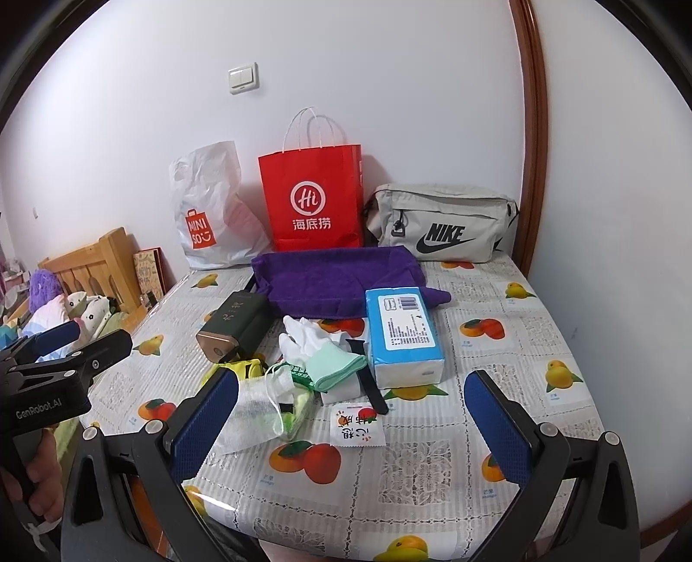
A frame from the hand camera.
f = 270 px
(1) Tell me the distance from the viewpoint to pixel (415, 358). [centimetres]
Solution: about 31.1 cm
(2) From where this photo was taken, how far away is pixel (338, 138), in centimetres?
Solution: about 61.6 cm
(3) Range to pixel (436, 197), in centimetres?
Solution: about 57.0 cm
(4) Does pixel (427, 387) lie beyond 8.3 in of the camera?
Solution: yes
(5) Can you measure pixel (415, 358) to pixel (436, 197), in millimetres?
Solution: about 415 mm
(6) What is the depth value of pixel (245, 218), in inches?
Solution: about 24.1 in
